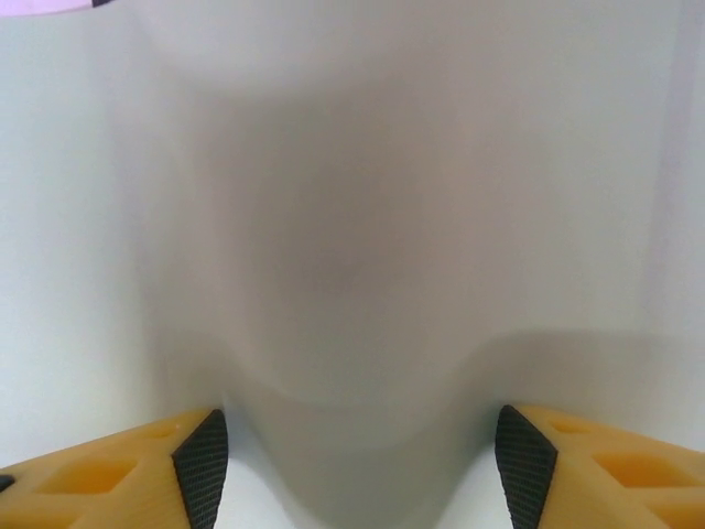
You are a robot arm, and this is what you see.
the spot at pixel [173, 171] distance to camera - 3 inches
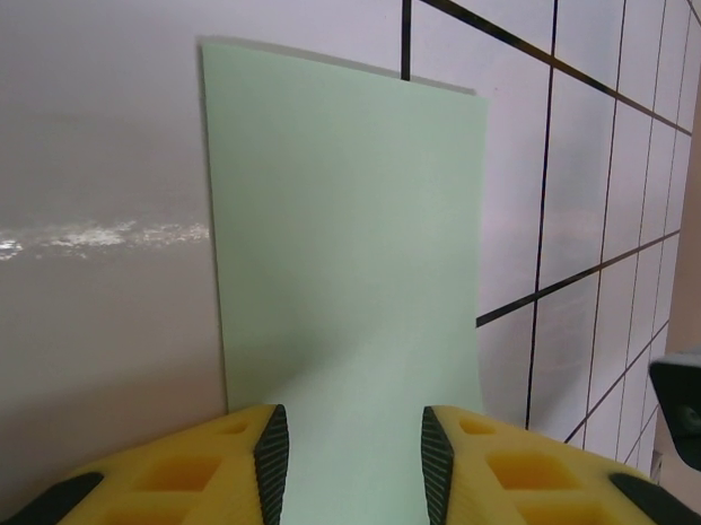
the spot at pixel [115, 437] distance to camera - 3 inches
